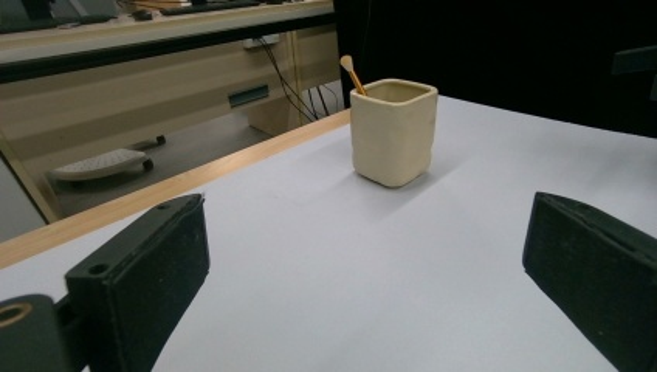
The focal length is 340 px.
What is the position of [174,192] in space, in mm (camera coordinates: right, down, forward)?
(-215, 10, 466)

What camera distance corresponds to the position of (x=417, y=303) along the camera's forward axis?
26.6 centimetres

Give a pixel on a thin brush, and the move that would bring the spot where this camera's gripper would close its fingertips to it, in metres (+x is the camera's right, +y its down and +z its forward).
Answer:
(352, 73), offset (0.017, -0.135, 0.266)

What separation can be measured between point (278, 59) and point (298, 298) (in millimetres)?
1490

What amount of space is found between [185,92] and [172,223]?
4.839 feet

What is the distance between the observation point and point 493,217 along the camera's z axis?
34.8cm

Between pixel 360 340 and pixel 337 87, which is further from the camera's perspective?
pixel 337 87

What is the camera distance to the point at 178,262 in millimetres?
77

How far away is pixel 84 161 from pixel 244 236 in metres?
1.73

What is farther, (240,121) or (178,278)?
(240,121)

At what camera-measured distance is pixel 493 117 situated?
57.4 cm

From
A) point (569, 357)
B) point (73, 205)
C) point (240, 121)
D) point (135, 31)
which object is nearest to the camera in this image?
point (569, 357)

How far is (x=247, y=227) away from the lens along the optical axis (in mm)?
363

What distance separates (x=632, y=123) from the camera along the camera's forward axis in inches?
40.16

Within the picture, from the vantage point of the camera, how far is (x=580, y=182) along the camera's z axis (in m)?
0.39

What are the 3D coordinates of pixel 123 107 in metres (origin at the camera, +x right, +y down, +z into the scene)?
(-0.777, -0.295, 1.259)

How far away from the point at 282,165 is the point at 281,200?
0.09 metres

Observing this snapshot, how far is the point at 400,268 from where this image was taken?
0.30 metres
